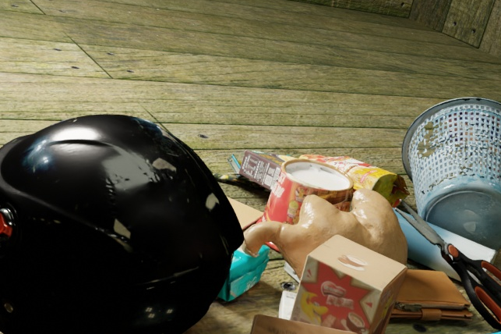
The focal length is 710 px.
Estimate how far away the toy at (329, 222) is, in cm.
90.6
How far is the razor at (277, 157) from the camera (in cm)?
126.2
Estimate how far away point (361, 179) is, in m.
1.256
